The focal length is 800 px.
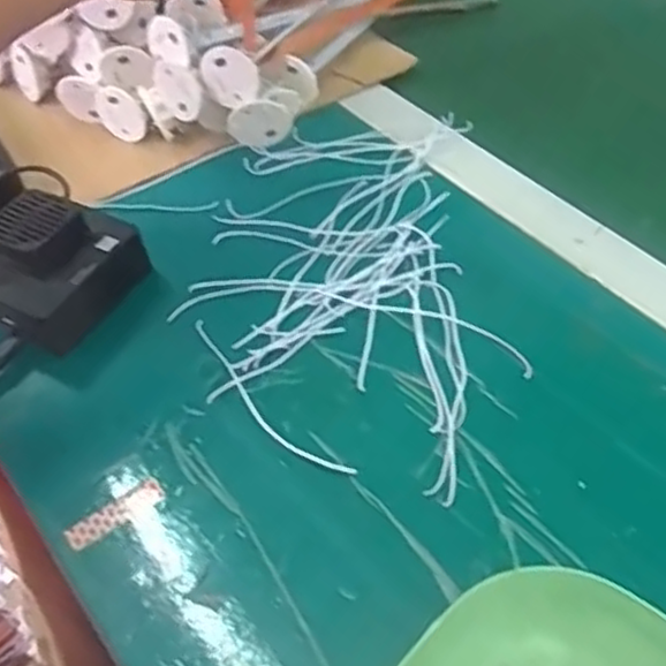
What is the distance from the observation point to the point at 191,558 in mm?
348

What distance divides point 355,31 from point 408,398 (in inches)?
13.33

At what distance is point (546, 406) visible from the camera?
1.254 ft

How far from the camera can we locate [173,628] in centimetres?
33.0

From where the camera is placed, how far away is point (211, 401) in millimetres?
398

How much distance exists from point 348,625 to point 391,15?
0.486 metres

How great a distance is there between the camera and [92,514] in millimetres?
366

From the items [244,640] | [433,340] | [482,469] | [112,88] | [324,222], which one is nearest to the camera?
[244,640]

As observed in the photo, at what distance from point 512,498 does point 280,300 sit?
0.163 metres

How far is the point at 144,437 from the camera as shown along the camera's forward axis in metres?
0.390

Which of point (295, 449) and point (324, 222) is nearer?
point (295, 449)

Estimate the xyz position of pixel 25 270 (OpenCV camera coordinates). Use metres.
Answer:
(-0.163, -0.034, 0.430)

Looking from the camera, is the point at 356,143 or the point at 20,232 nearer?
the point at 20,232

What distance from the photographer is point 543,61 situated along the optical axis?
618 millimetres

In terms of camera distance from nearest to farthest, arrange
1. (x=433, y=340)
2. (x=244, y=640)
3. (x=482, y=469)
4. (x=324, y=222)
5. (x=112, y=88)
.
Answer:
(x=244, y=640)
(x=482, y=469)
(x=433, y=340)
(x=324, y=222)
(x=112, y=88)

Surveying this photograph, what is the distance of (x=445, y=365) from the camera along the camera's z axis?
399mm

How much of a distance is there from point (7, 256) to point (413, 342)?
22.6 cm

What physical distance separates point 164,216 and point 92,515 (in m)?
0.197

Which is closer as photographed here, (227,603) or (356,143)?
(227,603)

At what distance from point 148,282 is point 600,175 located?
0.970ft

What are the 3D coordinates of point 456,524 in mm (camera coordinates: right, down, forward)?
(54, 84, 349)

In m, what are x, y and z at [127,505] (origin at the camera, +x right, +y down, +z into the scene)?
(-0.093, 0.078, 0.369)

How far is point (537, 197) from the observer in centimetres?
48.4
